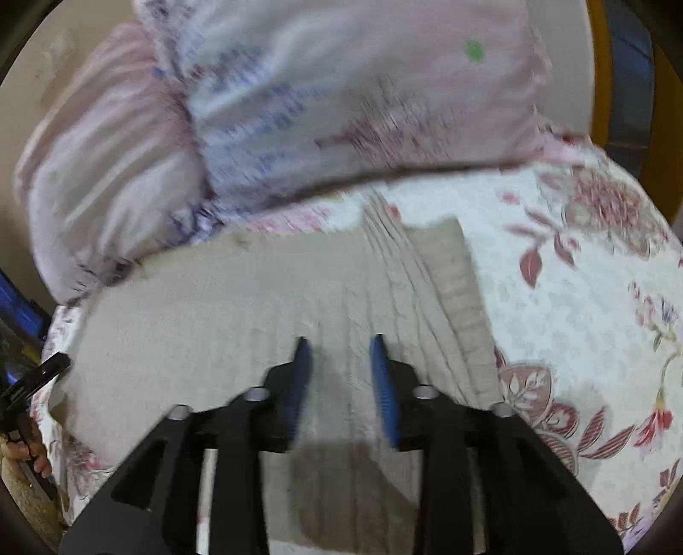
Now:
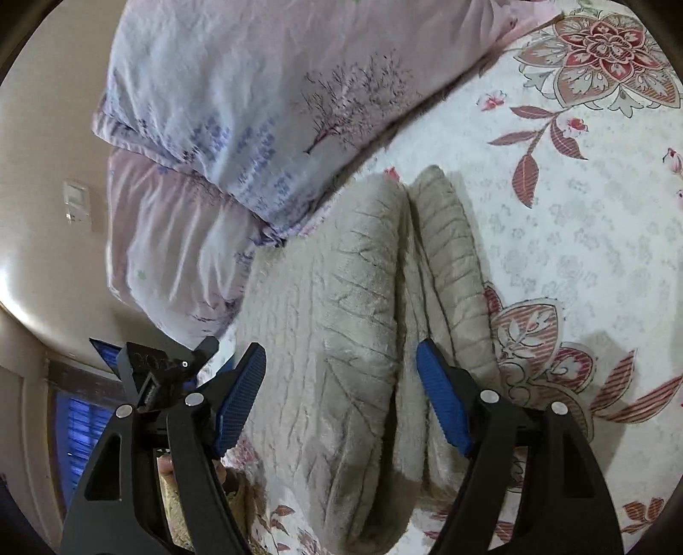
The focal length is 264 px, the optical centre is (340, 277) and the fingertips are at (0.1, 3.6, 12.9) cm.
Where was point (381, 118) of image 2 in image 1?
[404, 158]
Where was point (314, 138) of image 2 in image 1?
[333, 136]
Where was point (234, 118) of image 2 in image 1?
[284, 65]
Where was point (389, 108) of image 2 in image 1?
[419, 155]
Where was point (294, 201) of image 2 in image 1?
[267, 186]
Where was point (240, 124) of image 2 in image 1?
[283, 75]
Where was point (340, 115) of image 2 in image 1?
[377, 132]
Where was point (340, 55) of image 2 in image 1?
[424, 85]
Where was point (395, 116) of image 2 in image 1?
[412, 164]
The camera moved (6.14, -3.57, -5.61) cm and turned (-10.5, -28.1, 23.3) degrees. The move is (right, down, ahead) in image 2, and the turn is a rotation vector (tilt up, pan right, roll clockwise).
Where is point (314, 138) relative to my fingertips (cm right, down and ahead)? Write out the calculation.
Same point in image 1: (333, 136)
Lens distortion: significant, but it mostly cancels in the depth
Without the rotation = (333, 136) rotated by (10.5, 28.1, -23.3) degrees = (394, 45)
Parallax in y = 45 − 138 = -93 px
Pixels from centre = 45 − 277 = -232 px
Depth = (focal length × move down − pixels from centre × move ahead) ÷ parallax = (264 × (-3.57) − (-232) × (-5.61)) ÷ (-93) = (-942.48 − 1301.52) ÷ (-93) = -2244 ÷ (-93) = 24.1 cm
Right of the camera ≈ -2.6 cm
Down from the camera ≈ -14.1 cm
Offset = (right, down, depth) − fingertips = (-2.6, -14.1, 24.1) − (0.1, 3.6, 12.9) = (-2.7, -17.7, 11.2) cm
Would the fingertips close on that exact spot? no
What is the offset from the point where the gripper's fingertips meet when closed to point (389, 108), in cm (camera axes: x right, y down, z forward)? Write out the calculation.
Same point in image 1: (419, 155)
Lens distortion: significant, but it mostly cancels in the depth
Without the rotation = (419, 155) rotated by (10.5, 28.1, -23.3) degrees = (519, -24)
Parallax in y = -24 − 108 = -132 px
Pixels from centre = -24 − 277 = -301 px
Depth = (focal length × move down − pixels from centre × move ahead) ÷ parallax = (264 × (-3.57) − (-301) × (-5.61)) ÷ (-132) = (-942.48 − 1688.61) ÷ (-132) = -2631.09 ÷ (-132) = 19.9 cm
Right of the camera ≈ 4.4 cm
Down from the camera ≈ -15.2 cm
Offset = (right, down, depth) − fingertips = (4.4, -15.2, 19.9) − (0.1, 3.6, 12.9) = (4.3, -18.8, 7.0) cm
Would the fingertips close on that exact spot? no
